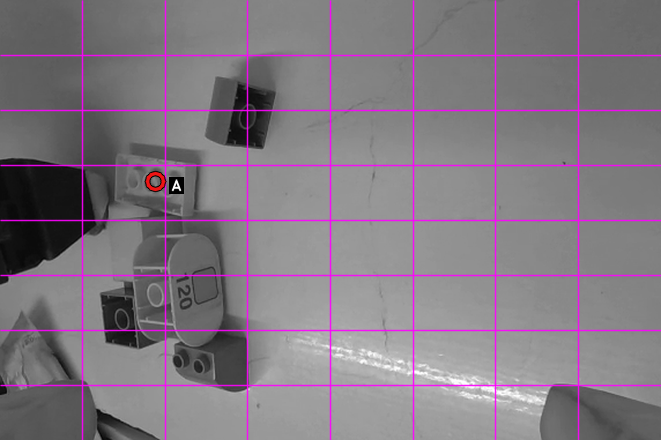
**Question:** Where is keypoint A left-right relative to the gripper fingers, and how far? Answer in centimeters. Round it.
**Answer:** Taken left-right from the claw, keypoint A is located 10 centimeters left.

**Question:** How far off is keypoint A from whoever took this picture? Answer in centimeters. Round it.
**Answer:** From the viewpoint of this photo, keypoint A is 28 centimeters away.

